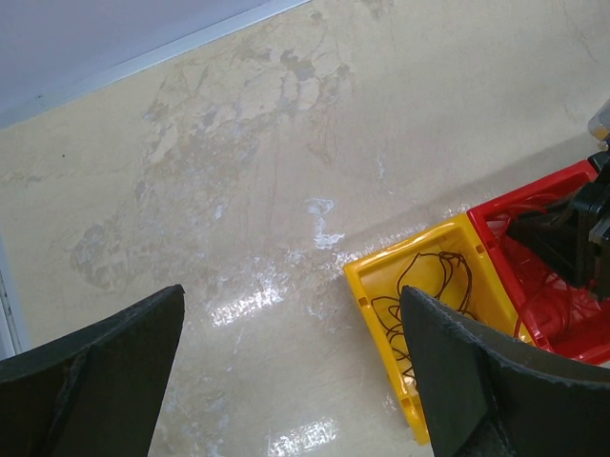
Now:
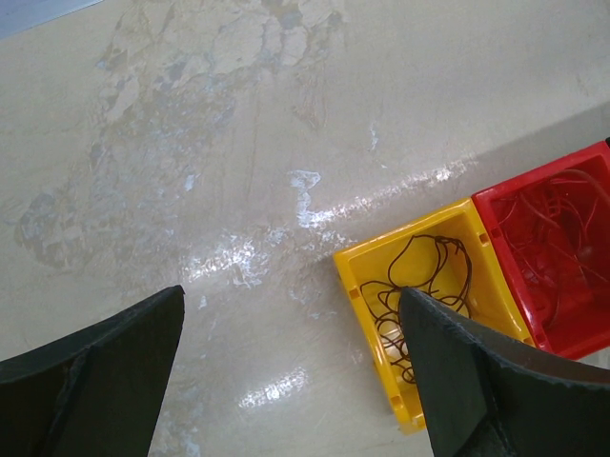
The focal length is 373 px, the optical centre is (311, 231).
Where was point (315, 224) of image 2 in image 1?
[330, 245]
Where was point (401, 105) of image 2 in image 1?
[404, 138]
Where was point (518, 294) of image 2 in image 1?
[516, 300]
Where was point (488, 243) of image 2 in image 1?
[484, 253]
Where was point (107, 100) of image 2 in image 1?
[151, 145]
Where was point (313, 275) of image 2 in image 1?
[329, 292]
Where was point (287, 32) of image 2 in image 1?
[302, 83]
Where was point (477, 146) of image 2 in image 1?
[476, 171]
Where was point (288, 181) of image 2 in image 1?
[305, 208]
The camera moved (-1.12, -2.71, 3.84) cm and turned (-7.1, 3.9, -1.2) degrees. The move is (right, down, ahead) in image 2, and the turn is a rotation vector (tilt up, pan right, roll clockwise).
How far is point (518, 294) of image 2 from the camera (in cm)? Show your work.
Match in image 1: (516, 300)
Lens distortion: small
Without the rotation = (516, 300) rotated by (7.1, -3.9, 1.2) degrees = (480, 255)
Disparity in y = 255 - 294 = -39 px
Pixels from centre = 255 - 231 = 24 px
Depth = (focal length * move down - pixels from centre * move ahead) / disparity = (373 * (-2.71) - 24 * 3.84) / (-39) = (-1010.83 - 92.16) / (-39) = -1102.99 / (-39) = 28.3 cm
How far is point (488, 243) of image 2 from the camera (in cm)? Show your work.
Match in image 1: (484, 253)
Lens distortion: small
Without the rotation = (484, 253) rotated by (7.1, -3.9, 1.2) degrees = (454, 210)
Disparity in x = 454 - 488 = -34 px
Pixels from centre = 454 - 311 = 143 px
Depth = (focal length * move right - pixels from centre * move ahead) / disparity = (373 * (-1.12) - 143 * 3.84) / (-34) = (-417.76 - 549.12) / (-34) = -966.88 / (-34) = 28.4 cm
